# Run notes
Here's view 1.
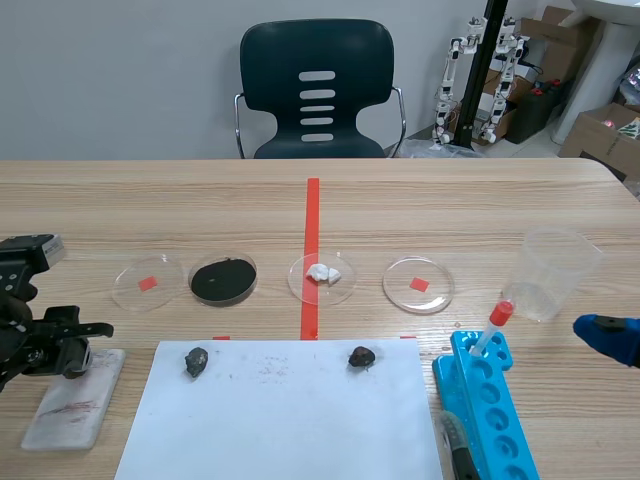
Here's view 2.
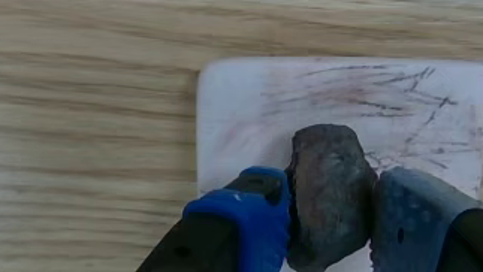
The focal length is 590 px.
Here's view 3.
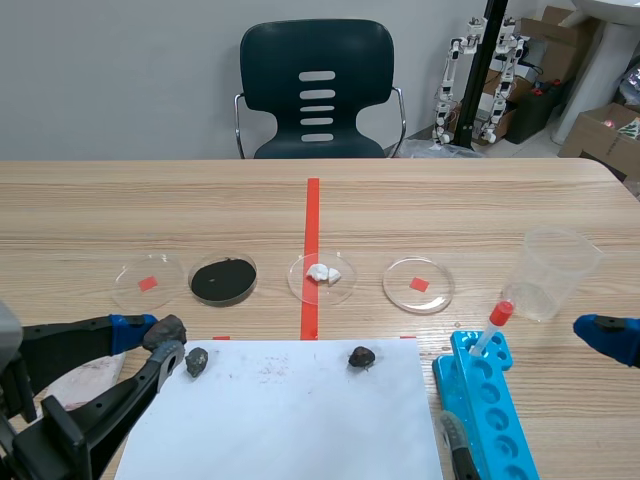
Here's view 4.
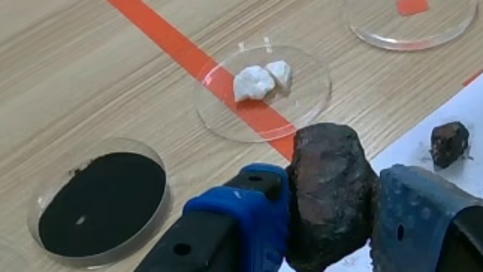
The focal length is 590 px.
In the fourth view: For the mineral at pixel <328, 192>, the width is 19mm.
